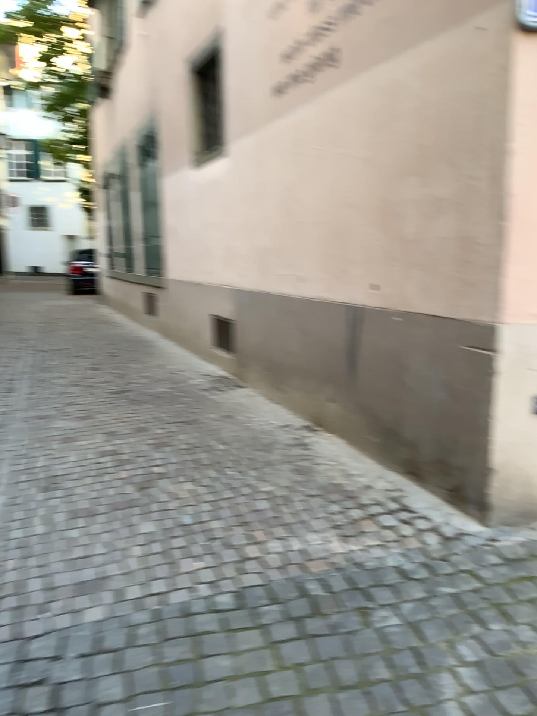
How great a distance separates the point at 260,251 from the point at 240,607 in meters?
2.94

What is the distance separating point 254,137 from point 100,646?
12.2ft

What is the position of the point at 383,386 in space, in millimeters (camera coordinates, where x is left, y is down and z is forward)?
(-653, 202, 3348)

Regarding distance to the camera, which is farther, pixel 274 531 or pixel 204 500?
pixel 204 500

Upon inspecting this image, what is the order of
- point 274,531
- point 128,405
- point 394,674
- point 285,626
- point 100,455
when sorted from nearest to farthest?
point 394,674 < point 285,626 < point 274,531 < point 100,455 < point 128,405

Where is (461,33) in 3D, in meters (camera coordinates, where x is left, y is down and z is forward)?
(-0.85, -1.38, 2.59)

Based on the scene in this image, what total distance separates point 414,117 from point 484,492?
1862 millimetres

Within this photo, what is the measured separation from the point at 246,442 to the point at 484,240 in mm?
2034

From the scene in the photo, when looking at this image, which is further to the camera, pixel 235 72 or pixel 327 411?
pixel 235 72

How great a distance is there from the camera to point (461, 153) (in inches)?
105

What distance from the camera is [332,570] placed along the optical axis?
7.79 ft

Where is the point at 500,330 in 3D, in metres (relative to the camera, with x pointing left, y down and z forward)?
(-1.01, -0.09, 2.58)

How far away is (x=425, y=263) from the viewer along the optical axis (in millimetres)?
2945

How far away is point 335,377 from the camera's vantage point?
3.93 meters

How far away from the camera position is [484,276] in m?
2.61

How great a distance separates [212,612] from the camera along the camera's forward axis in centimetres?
213

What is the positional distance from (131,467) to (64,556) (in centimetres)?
101

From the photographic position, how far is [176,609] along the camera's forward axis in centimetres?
215

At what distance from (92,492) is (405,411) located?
1737 mm

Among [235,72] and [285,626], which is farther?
[235,72]

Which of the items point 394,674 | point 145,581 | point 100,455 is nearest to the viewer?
point 394,674

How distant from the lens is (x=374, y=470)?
11.0ft

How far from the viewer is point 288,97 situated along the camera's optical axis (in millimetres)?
4109
